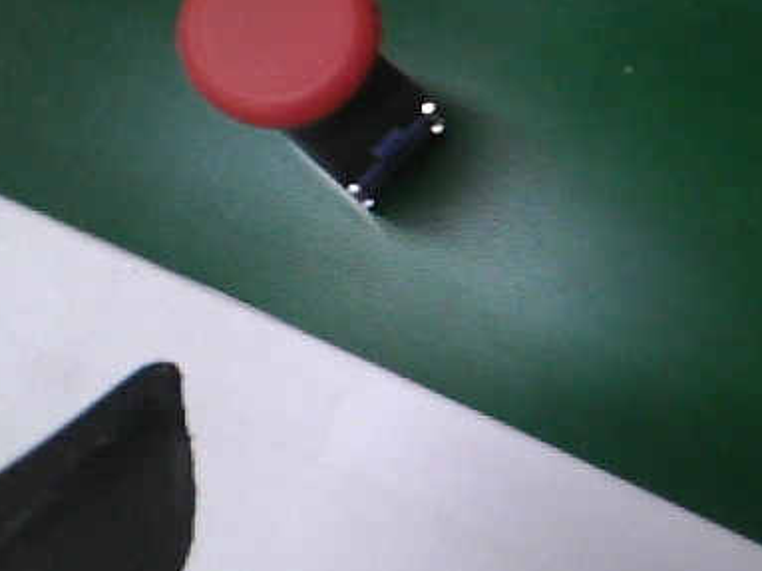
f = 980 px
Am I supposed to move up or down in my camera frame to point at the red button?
Should be up.
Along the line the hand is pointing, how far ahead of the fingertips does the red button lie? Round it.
About 7 centimetres.
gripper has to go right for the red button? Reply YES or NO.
NO
